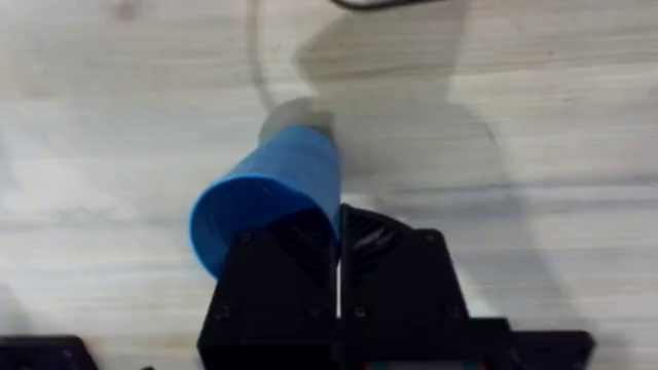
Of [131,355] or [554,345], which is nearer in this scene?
[554,345]

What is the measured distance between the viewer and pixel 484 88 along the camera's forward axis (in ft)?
0.814

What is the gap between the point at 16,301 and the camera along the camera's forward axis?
36.6 centimetres

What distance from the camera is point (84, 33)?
0.242m

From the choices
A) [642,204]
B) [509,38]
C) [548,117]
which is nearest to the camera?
[509,38]

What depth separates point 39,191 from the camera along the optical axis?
303 millimetres

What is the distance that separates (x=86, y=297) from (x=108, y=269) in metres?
0.049

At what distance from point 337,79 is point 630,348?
1.261ft

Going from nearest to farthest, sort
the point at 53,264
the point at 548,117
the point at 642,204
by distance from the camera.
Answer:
the point at 548,117 → the point at 642,204 → the point at 53,264

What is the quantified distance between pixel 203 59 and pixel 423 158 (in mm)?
166

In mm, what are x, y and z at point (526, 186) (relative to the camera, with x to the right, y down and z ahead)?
(145, 5, 282)

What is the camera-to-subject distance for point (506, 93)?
9.81 inches

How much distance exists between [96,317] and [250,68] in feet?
0.995

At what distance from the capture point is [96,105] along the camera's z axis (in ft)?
0.871

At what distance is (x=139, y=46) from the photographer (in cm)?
24.4

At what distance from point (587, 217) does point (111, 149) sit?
369 mm

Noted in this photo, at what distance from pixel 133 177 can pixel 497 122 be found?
273mm

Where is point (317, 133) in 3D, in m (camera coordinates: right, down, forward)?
(-0.011, -0.033, 0.262)

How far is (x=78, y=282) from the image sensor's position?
350 mm

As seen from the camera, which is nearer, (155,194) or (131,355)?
(155,194)

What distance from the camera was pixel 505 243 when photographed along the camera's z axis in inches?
12.16

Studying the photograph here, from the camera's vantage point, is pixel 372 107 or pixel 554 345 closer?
pixel 372 107

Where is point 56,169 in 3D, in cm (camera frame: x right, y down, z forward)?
(-21.6, -0.8, 29.2)
